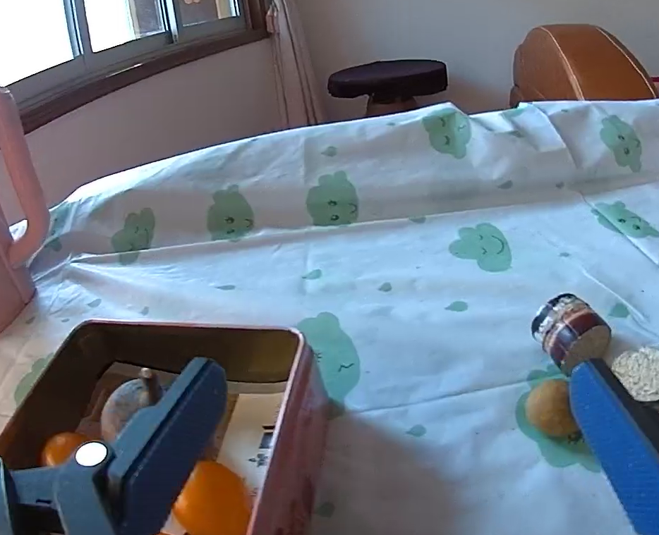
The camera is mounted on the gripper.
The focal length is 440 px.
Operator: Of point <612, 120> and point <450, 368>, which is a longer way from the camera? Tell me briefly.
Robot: That would be point <612, 120>.
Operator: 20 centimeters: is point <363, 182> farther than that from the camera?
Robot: yes
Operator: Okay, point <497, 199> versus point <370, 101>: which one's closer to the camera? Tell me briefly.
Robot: That's point <497, 199>.
